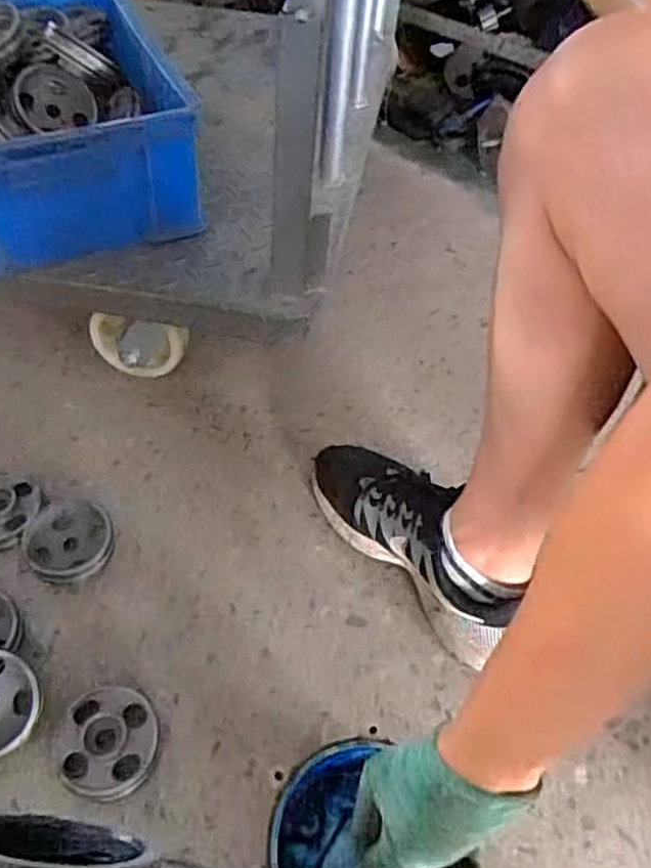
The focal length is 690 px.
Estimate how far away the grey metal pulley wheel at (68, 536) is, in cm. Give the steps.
Edge pixels: (20, 543), (115, 542)
Actual size: about 9.7 cm
Size in the image = sqrt((115 - 20)^2 + (543 - 542)^2) = 95 px
Depth = focal length * actual size / size in the image = 690 * 9.7 / 95 = 70.5 cm
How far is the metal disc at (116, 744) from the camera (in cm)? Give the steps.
Edge pixels: (112, 685), (112, 802)
Actual size: about 10.0 cm
Size in the image = 802 - 685 = 117 px
Depth = focal length * actual size / size in the image = 690 * 10.0 / 117 = 59.0 cm
